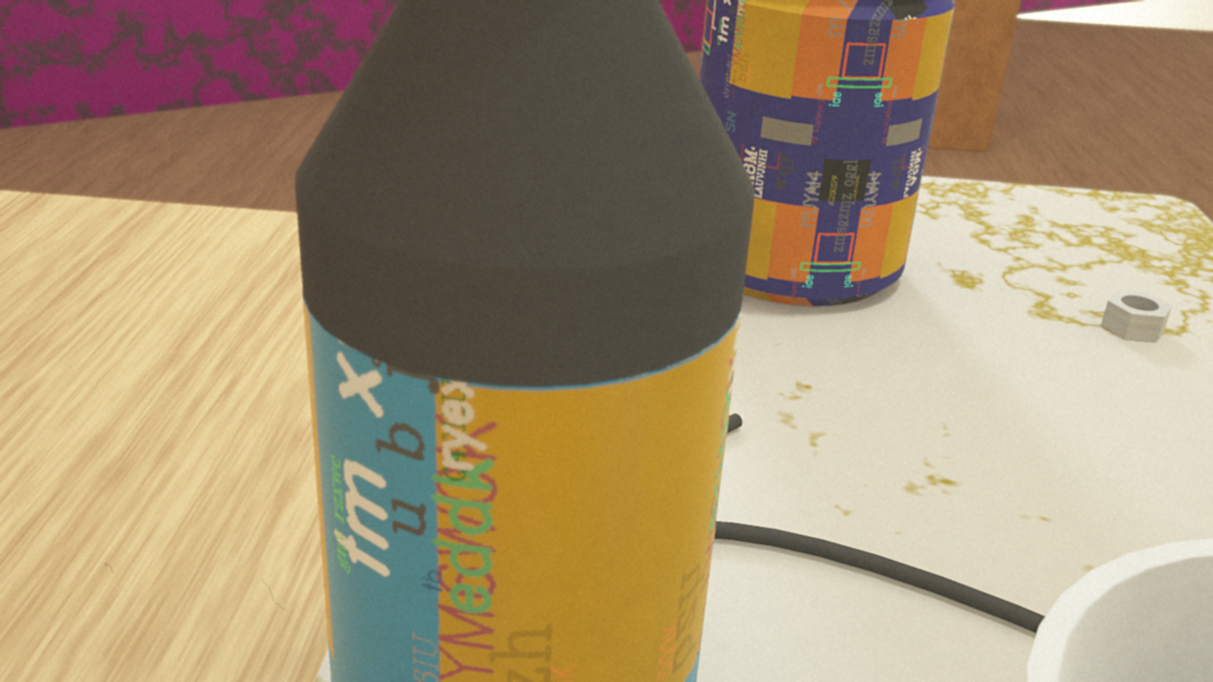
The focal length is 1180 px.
1. How far off is the point at (170,520) from whoever took this picture? I need it in cm. Roughly is fine.
30cm
2. Guess how far the point at (589,255) is from the lens. I need it in cm. Roughly is fine.
15cm
3. From the camera, how far is the nut at pixel (1136,315)? I need it in cm. Roughly is fine.
41cm
4. What's the distance from my viewpoint to the point at (124,636)? I need it in cm. Roughly is fine.
26cm
5. Guess how far the point at (736,43) is from the lens. I need it in cm. Roughly is fine.
39cm
